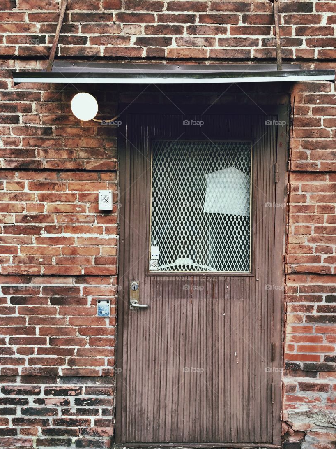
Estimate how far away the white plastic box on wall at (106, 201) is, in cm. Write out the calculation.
Edge pixels: (105, 189), (105, 210)
Physical size ≈ 16.2 cm
Size in the image = 210 - 189 = 21 px
Focal length ≈ 370 px
Distance from the camera = focal length * physical size / size in the image = 370 * 16.2 / 21 = 285.4 cm
